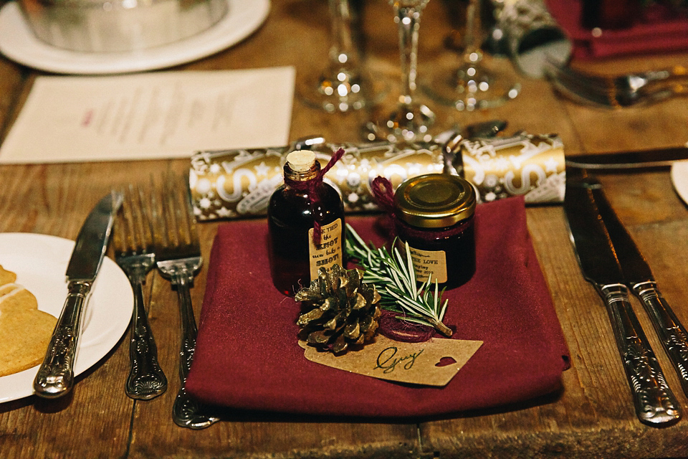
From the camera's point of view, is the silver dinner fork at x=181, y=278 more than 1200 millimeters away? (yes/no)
no
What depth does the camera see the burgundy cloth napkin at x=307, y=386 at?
It's 538 millimeters away.
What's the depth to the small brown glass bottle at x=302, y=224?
Looks like 572 millimeters.
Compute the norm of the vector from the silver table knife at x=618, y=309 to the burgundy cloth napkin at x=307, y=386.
Estimated: 192 millimeters.
